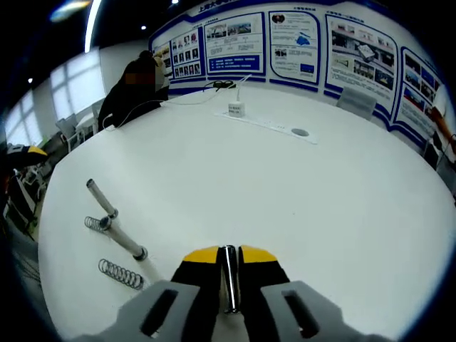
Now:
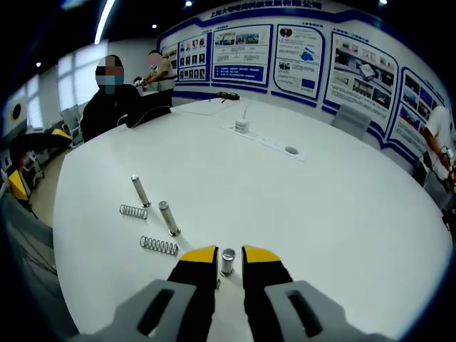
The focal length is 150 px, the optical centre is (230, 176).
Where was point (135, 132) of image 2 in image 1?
[122, 131]
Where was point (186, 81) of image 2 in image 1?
[182, 78]
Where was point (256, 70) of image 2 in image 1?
[251, 59]
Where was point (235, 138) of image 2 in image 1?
[231, 124]
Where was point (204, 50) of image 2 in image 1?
[197, 45]
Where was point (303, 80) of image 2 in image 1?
[302, 65]
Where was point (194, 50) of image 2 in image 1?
[186, 47]
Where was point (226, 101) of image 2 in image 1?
[221, 89]
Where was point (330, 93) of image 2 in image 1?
[331, 77]
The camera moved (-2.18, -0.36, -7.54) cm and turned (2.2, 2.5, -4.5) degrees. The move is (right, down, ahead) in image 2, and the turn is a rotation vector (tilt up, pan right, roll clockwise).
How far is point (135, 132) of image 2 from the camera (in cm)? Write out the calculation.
Same point in image 1: (122, 131)
Lens distortion: too large to triangulate
Depth by eye ≈ 46.7 cm
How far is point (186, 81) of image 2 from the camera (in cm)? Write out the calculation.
Same point in image 1: (182, 78)
Lens distortion: too large to triangulate
Depth by eye ≈ 292.0 cm
